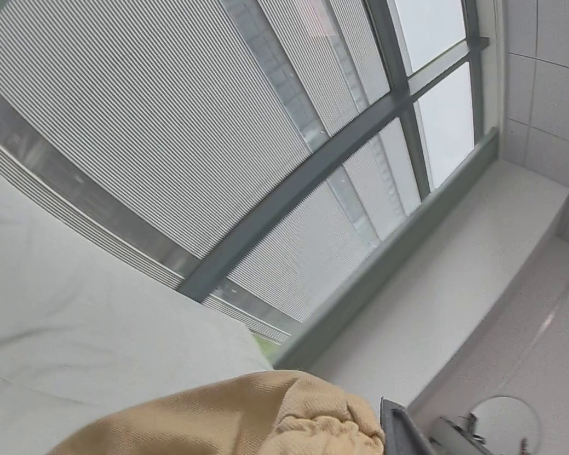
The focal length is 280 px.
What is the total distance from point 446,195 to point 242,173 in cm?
161.8

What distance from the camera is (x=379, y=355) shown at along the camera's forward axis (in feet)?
6.089

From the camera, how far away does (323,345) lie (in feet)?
6.728

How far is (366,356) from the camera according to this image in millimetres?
1900

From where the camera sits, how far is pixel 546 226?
1.645 m

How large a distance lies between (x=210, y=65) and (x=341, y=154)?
75.8 centimetres

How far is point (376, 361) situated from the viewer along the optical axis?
1841 mm

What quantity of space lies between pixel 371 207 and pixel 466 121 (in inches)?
48.92

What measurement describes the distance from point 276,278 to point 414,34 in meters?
1.751

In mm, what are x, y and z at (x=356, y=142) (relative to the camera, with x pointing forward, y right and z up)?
(1480, 369, 464)

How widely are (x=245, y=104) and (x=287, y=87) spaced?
21.9cm

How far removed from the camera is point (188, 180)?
129.6cm

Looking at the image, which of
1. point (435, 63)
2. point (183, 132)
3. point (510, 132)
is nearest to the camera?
point (183, 132)

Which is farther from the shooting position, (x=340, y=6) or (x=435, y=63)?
(x=435, y=63)

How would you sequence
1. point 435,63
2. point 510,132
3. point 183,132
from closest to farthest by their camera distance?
point 183,132 < point 435,63 < point 510,132

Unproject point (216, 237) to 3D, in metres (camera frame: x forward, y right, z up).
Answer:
(1.506, -0.352, -0.047)

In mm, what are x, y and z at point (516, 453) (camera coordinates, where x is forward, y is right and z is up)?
(1370, 1802, -1900)

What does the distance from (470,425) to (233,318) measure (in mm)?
2176

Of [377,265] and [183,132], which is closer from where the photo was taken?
[183,132]

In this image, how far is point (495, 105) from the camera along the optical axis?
6.221ft

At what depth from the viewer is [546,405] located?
4.661 ft

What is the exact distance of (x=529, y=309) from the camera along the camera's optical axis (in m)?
1.918

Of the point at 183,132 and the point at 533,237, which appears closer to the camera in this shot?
the point at 183,132
